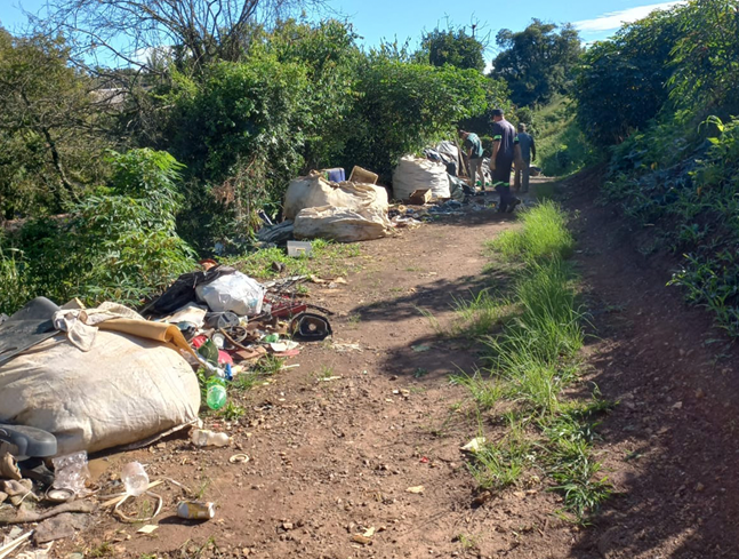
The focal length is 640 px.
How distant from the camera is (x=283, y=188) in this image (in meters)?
10.4

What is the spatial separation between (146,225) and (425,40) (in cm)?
1944

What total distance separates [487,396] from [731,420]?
1223 mm

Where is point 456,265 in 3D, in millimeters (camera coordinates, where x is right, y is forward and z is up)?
(975, 7172, 154)

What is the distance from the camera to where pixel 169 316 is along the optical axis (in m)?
5.20

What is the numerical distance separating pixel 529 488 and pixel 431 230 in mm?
6861

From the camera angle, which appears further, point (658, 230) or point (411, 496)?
point (658, 230)

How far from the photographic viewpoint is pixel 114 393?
334cm

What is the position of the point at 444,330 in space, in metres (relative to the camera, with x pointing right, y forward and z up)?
(0.59, 4.99, -0.40)

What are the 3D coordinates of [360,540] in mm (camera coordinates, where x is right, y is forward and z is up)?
(-38, 2682, -1094)

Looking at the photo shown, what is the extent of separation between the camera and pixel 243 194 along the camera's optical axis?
9.13 m

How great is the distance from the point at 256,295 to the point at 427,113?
8.05m

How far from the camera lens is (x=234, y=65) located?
9680 millimetres

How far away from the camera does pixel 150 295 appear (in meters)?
5.70

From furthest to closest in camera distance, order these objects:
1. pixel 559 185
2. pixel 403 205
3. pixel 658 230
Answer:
1. pixel 559 185
2. pixel 403 205
3. pixel 658 230

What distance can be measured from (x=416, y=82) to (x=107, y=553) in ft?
35.7

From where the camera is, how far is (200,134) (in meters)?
9.35

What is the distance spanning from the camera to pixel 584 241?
24.7 ft

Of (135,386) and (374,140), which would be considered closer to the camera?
(135,386)

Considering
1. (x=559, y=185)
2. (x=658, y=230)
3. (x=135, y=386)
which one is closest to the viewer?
(x=135, y=386)

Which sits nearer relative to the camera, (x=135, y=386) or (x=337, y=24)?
(x=135, y=386)

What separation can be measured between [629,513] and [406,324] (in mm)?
2878

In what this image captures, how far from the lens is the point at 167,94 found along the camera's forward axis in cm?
1132
